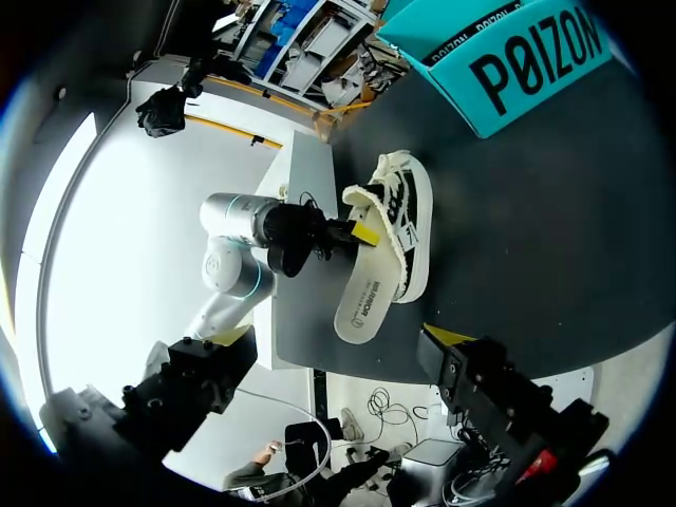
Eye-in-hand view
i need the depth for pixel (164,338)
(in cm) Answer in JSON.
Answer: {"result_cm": 109}
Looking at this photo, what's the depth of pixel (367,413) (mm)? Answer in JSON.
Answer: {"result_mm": 1226}
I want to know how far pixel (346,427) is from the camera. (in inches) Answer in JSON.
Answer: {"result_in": 50}
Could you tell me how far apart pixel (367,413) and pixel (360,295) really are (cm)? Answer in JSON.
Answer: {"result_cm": 142}
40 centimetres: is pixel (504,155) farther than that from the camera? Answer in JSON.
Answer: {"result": false}
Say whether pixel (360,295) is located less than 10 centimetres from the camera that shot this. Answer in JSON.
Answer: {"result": false}
